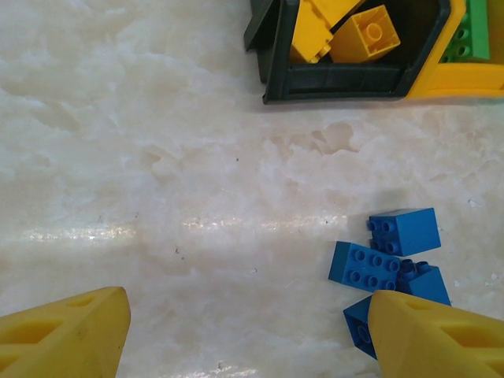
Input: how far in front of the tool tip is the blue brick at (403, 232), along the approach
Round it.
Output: 13 centimetres
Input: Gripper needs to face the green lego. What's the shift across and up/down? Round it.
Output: Right: 19 centimetres, then up: 7 centimetres
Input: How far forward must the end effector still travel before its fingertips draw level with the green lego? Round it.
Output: 23 centimetres
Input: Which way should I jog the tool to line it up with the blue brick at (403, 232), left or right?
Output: Right
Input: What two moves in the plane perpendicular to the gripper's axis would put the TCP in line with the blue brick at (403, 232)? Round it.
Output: Right: 12 centimetres, then down: 6 centimetres
